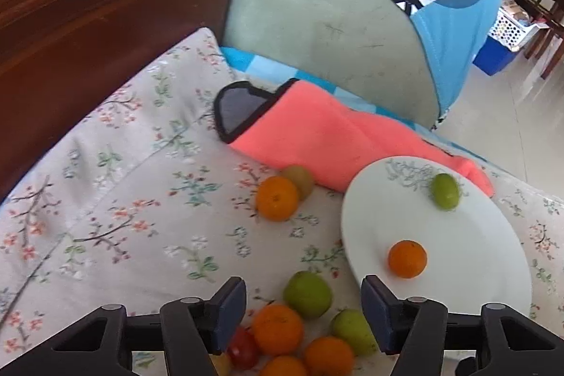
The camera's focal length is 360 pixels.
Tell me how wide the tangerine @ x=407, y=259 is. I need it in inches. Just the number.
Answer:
1.2
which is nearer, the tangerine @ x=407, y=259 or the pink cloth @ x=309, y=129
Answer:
tangerine
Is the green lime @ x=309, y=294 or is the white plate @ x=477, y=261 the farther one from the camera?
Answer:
white plate
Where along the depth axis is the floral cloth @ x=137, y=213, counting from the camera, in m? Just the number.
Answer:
0.249
